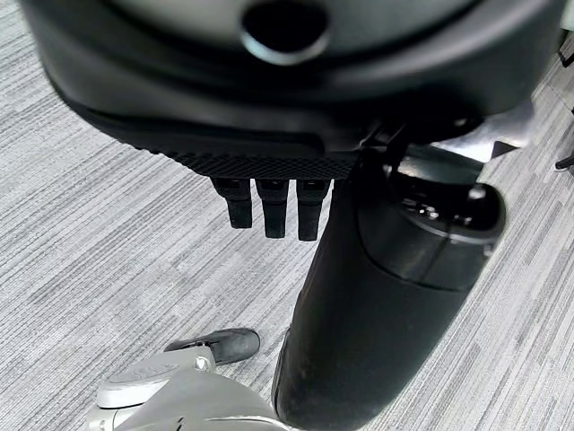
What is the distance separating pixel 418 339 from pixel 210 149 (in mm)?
69

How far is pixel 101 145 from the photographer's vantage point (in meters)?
0.56

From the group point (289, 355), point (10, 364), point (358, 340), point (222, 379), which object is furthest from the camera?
point (10, 364)

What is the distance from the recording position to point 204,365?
43.2 cm

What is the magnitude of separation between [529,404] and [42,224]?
1283mm

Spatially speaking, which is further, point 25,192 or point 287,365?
point 25,192

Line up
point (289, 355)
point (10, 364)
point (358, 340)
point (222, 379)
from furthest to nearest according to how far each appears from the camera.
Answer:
point (10, 364), point (222, 379), point (289, 355), point (358, 340)

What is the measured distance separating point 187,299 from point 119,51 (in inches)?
22.79

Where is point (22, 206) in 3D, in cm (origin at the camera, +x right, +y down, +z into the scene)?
(-51.9, -3.6, 50.8)

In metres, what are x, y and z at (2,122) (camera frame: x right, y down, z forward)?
(-0.577, -0.201, 0.519)

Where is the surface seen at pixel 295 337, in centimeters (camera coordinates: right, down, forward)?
(-0.2, 4.1, 10.1)

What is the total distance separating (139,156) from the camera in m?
0.58

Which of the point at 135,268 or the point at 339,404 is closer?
the point at 339,404

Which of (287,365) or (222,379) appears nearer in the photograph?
(287,365)

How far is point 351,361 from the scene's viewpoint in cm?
8.1

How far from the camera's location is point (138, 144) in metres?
0.06

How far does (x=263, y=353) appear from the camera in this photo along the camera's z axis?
22.86 inches

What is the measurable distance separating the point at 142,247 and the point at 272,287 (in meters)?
0.28

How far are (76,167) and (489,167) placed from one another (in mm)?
1082

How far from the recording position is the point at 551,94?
1.03 m

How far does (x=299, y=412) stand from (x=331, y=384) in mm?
33

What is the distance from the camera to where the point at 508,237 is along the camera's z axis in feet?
2.75

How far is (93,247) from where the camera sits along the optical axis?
1.740ft
